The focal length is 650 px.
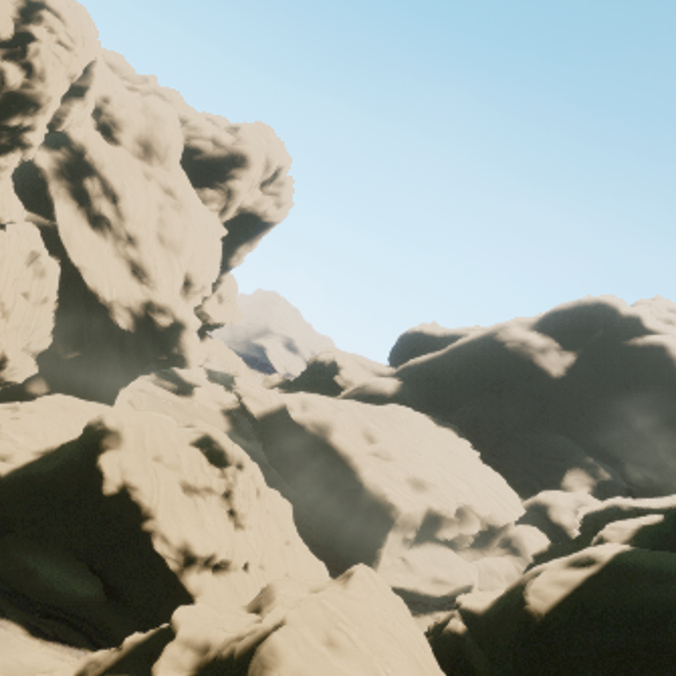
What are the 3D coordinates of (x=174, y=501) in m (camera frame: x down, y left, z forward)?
(10.17, 10.21, 37.95)

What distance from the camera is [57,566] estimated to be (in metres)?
35.2

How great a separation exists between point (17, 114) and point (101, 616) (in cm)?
4240

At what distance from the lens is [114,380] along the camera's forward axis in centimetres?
7296

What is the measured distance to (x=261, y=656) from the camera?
72.4 feet

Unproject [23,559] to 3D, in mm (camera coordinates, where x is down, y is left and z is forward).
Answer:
(13056, 18465, 34361)

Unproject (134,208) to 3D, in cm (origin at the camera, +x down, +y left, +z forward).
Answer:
(-1550, 2529, 7696)

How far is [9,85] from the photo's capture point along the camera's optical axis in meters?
52.0

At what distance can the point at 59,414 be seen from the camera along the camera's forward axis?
4754cm

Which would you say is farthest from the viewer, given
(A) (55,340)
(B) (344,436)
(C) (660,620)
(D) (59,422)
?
(B) (344,436)

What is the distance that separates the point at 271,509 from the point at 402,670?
83.9ft

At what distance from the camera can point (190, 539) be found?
120ft

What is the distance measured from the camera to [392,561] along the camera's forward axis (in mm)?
64474

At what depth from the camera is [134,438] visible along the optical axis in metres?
37.6

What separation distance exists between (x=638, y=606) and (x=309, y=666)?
613 inches

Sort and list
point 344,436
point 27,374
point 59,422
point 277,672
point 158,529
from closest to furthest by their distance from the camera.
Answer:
point 277,672, point 158,529, point 59,422, point 27,374, point 344,436

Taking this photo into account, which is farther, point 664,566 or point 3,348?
point 3,348

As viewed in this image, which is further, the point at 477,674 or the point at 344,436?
the point at 344,436

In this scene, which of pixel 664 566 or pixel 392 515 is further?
pixel 392 515

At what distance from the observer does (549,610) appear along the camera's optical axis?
3111 centimetres

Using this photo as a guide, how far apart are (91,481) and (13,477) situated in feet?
16.4

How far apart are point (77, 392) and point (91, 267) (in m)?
14.3

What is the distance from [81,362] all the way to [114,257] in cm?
1328
